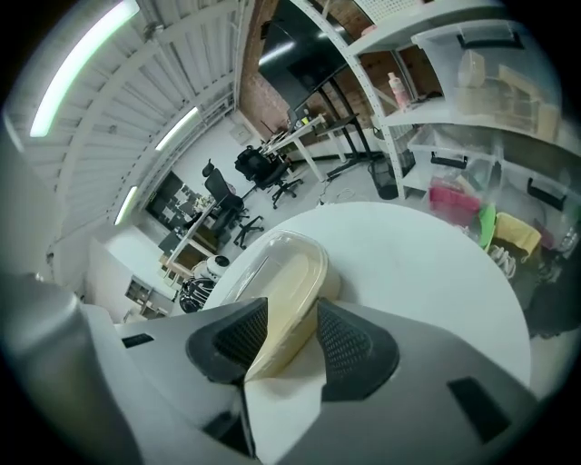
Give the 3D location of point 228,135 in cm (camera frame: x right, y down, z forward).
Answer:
(-203.0, -308.3, 363.1)

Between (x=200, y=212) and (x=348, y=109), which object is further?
(x=200, y=212)

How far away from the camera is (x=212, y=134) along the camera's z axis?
3.465m

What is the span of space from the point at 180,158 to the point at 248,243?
4.111m

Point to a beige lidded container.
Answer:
[278, 268]

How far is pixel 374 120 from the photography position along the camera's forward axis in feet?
3.532

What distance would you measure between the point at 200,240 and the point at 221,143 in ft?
10.469

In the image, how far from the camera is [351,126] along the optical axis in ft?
4.484

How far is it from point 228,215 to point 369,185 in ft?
5.430

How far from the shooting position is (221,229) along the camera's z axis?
1.702 metres

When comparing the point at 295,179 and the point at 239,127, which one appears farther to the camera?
the point at 239,127

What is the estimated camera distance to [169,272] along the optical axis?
113.30 inches

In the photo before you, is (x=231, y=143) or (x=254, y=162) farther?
(x=231, y=143)

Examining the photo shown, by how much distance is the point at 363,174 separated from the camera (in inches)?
53.05

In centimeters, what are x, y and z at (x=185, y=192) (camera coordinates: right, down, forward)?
(-351.5, -134.0, 379.9)

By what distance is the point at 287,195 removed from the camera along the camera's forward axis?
2249mm

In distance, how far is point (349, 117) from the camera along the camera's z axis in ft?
3.163

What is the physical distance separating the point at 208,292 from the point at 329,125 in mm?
2136
